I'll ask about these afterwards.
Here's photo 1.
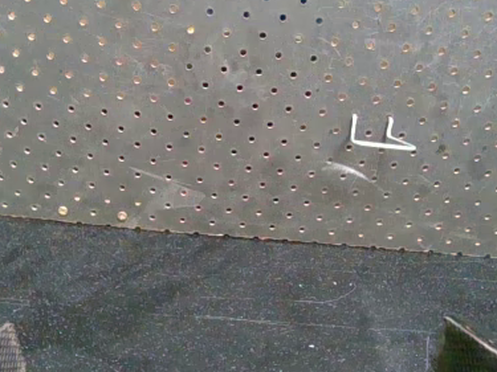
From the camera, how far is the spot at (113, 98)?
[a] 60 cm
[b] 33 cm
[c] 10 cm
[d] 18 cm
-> b
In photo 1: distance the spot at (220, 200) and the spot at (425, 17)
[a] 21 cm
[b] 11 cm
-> a
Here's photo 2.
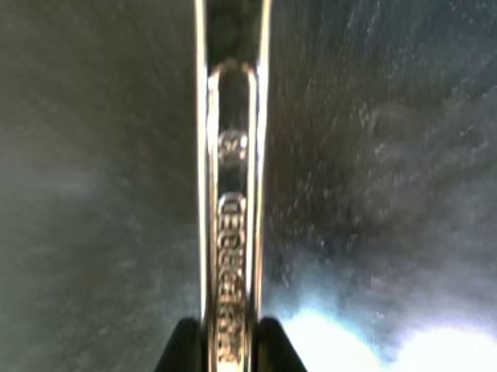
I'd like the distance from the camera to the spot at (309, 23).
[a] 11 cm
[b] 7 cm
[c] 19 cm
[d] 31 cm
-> c
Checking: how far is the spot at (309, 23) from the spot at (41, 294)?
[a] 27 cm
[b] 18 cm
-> b
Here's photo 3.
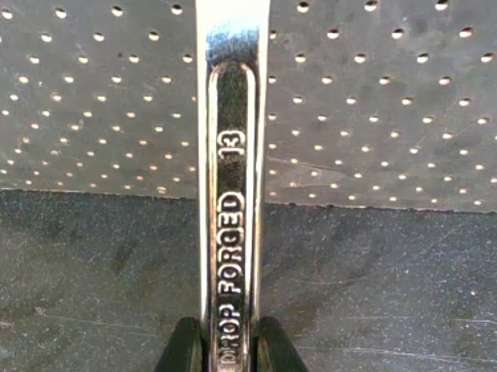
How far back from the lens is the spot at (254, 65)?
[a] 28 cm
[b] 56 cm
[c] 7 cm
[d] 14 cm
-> c
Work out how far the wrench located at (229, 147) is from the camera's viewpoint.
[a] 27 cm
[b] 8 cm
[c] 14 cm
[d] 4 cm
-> b
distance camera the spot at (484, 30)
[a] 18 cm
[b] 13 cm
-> a
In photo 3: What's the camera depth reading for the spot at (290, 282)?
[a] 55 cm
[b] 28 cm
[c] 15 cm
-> b
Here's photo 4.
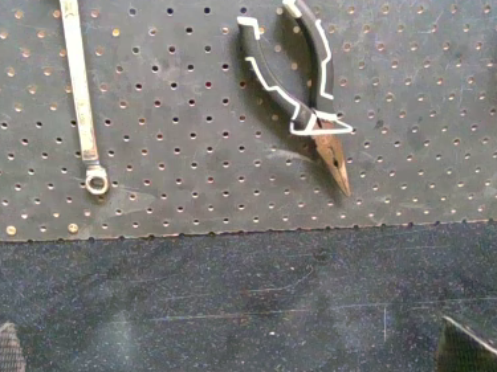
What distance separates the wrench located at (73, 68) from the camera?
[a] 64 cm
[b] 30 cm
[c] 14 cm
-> b
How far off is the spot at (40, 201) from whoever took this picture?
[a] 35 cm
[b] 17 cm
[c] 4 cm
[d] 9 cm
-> a
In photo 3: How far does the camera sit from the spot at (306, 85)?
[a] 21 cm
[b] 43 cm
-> a
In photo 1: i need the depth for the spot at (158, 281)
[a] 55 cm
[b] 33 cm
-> b
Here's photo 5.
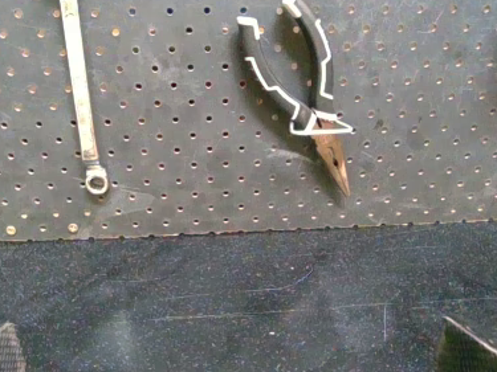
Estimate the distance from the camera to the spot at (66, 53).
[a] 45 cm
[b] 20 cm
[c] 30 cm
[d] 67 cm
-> c
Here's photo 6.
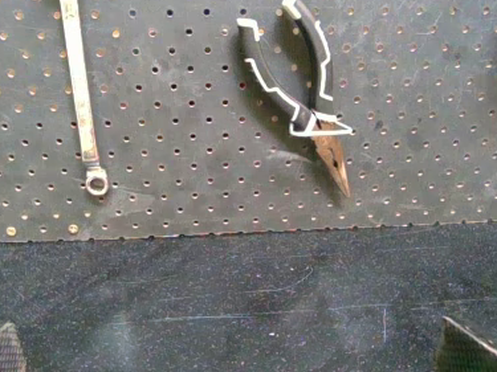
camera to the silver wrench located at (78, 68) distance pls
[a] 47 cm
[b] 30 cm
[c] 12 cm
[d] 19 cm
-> b
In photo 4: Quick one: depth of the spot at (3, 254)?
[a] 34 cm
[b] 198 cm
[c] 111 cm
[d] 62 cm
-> a
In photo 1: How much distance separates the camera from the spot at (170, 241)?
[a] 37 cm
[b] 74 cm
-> a
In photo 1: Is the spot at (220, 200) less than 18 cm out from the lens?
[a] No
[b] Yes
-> a
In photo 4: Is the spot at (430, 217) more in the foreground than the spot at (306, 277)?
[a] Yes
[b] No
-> b
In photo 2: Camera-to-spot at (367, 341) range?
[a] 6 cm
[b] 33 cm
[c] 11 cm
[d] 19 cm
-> d
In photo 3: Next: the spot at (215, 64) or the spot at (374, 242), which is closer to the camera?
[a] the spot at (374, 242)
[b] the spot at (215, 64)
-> b
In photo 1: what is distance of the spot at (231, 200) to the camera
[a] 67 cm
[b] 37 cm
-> b
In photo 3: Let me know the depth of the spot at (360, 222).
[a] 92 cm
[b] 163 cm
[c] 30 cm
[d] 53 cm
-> c
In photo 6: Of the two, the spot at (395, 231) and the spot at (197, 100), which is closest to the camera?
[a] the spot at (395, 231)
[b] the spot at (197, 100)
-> b
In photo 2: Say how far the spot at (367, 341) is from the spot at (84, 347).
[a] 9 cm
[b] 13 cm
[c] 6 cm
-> b
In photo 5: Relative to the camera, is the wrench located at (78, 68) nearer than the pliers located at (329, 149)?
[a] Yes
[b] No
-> a
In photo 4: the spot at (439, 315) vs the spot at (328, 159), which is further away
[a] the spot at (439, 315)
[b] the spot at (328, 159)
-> b
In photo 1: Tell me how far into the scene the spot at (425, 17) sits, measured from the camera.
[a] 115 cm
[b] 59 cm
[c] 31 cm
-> c
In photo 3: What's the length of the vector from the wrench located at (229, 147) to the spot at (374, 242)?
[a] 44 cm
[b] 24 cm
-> b
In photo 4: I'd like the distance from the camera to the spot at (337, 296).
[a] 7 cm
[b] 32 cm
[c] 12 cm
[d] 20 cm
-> b
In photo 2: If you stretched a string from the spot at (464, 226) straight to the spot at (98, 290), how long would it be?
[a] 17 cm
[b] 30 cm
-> a
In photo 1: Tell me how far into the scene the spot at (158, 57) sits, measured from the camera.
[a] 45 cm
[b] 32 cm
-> b
